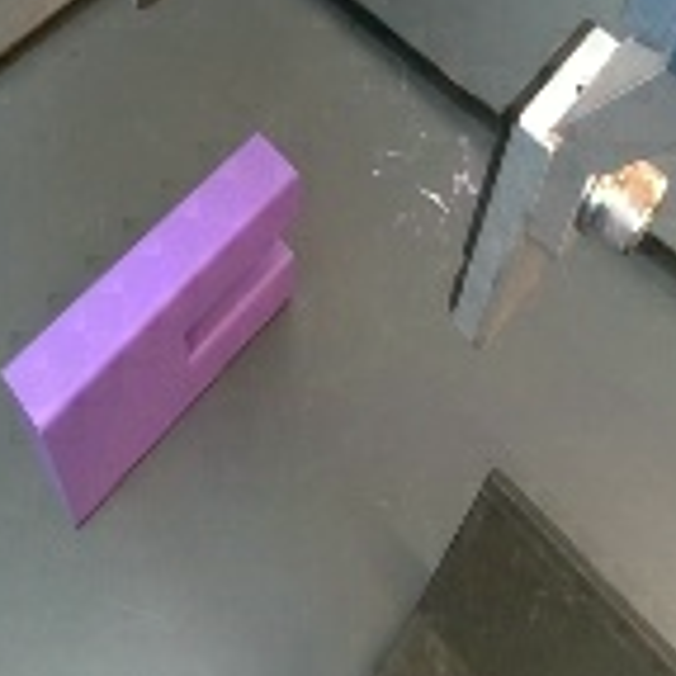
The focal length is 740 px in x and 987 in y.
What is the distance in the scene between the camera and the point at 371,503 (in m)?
0.25

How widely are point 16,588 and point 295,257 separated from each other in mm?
122

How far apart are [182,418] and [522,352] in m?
0.12

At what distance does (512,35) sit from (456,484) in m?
0.15

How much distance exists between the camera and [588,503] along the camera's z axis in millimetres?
257

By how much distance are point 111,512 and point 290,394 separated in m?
0.07

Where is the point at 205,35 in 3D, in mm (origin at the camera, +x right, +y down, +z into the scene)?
(-62, -107, 337)

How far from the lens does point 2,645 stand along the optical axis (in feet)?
0.72

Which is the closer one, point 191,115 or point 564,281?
point 564,281

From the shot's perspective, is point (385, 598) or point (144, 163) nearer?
point (385, 598)

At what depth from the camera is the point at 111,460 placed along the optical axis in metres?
0.23

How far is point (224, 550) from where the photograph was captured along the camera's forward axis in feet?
0.78

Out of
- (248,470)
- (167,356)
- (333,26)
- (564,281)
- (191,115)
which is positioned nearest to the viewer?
(167,356)

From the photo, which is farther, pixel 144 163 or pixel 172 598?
pixel 144 163

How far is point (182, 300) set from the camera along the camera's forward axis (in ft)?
0.72

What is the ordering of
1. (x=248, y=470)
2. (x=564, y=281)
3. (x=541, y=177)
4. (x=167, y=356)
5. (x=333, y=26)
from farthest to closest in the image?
1. (x=333, y=26)
2. (x=564, y=281)
3. (x=248, y=470)
4. (x=167, y=356)
5. (x=541, y=177)

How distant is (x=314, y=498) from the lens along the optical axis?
0.815ft

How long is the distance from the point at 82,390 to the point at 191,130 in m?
0.14

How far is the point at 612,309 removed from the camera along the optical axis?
29.1 cm

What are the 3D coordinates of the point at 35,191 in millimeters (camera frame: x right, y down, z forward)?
(-124, -45, 291)

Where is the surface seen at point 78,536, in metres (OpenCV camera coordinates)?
(-0.084, 0.048, 0.235)

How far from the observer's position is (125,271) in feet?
0.71

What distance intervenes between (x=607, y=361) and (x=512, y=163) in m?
0.18
